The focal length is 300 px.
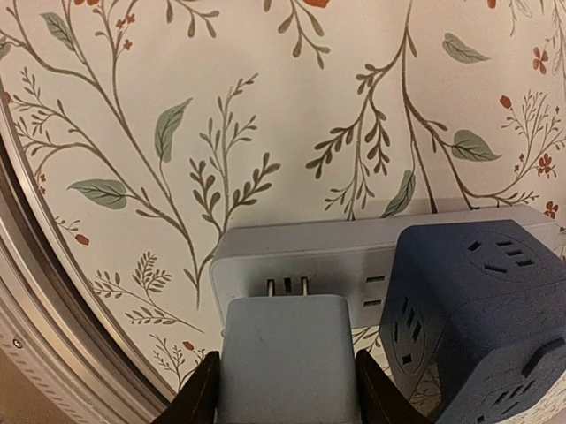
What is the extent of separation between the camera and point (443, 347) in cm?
6.9

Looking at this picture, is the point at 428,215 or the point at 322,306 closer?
the point at 322,306

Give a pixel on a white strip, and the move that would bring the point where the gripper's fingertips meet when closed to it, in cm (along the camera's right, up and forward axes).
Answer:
[265, 252], offset (-0.8, 3.7, 1.6)

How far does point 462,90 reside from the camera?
11.0 centimetres

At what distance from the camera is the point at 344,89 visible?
110mm

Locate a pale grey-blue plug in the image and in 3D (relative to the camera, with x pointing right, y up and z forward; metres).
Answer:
[287,358], at (0.001, -0.043, 0.081)

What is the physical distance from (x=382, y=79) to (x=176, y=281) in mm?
134

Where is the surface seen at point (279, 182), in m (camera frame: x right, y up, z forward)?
(-0.002, 0.012, 0.125)

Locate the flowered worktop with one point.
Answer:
[265, 115]

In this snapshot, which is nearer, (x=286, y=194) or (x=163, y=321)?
(x=286, y=194)

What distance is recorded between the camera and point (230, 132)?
11.6cm

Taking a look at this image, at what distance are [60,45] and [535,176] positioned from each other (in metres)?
0.248

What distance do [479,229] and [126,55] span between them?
15.4cm

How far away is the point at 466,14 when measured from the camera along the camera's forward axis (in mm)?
96

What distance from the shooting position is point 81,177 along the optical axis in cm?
11.9

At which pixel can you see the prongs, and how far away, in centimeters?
(305,287), 11.2 centimeters

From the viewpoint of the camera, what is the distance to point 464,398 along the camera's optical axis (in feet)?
0.200

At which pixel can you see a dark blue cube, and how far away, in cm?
(482, 309), 6.3 cm

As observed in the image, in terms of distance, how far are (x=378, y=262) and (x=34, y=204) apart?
6.86 inches

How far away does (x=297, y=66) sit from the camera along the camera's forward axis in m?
0.106

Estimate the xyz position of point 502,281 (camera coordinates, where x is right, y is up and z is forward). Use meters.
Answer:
(0.063, -0.021, 0.070)

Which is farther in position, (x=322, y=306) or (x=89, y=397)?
(x=89, y=397)
